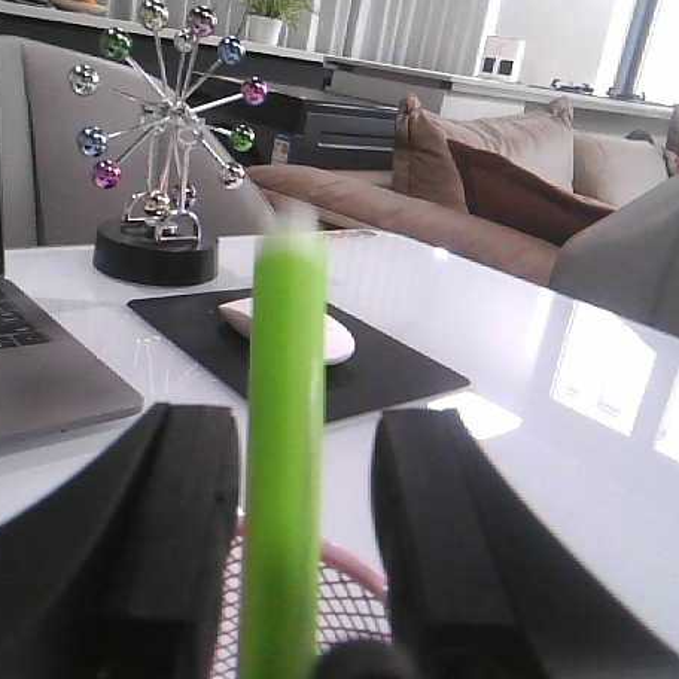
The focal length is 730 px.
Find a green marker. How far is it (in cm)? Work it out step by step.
Pixel: (286, 381)
Endpoints: (248, 449), (321, 452)
Size in pixels = √((321 - 248)² + (452 - 449)²) = 73 px
Real size ≈ 1.1 cm
Distance from the camera = focal length × real size / size in pixels = 730 × 1.1 / 73 = 11.0 cm
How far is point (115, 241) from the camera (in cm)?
60.0
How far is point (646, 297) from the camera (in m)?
0.874
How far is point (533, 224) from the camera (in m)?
1.350
